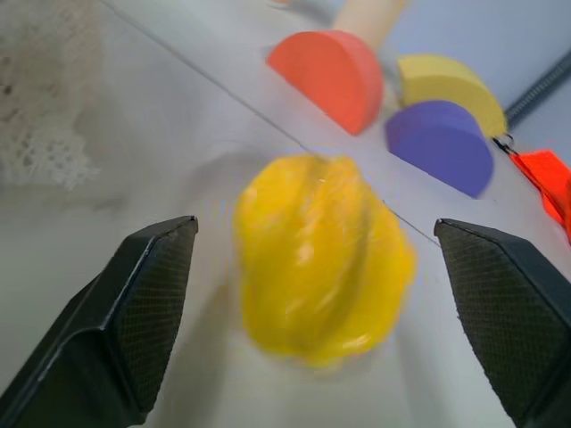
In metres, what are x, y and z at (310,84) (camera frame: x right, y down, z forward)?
(0.024, -0.102, 0.276)

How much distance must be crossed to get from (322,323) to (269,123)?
0.16 meters

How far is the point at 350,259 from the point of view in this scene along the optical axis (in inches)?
4.53

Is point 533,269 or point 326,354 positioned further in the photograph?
point 326,354

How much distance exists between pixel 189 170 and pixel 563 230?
18.07 inches

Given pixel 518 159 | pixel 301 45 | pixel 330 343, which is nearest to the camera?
pixel 330 343

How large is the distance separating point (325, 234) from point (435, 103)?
234mm

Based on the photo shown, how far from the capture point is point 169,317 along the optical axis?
7.8cm

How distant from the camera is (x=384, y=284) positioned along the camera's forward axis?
0.406 ft

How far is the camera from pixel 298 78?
279 mm

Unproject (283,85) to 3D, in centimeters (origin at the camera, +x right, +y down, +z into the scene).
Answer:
(0.2, -10.4, 28.4)

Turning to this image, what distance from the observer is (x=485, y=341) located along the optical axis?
0.07 meters

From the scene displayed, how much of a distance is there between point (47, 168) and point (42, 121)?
1.4cm

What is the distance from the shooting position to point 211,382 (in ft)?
0.36

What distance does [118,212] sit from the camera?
0.431 feet

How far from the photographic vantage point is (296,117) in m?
0.26

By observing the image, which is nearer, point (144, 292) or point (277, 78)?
point (144, 292)

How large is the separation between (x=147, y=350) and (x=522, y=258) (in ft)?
0.25

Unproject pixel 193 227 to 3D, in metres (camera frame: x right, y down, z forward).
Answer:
(-0.024, 0.004, 0.098)

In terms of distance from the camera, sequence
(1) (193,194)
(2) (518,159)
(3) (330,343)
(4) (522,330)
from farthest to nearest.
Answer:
1. (2) (518,159)
2. (1) (193,194)
3. (3) (330,343)
4. (4) (522,330)

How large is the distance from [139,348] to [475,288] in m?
0.07

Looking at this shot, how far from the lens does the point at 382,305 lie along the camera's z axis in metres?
0.12
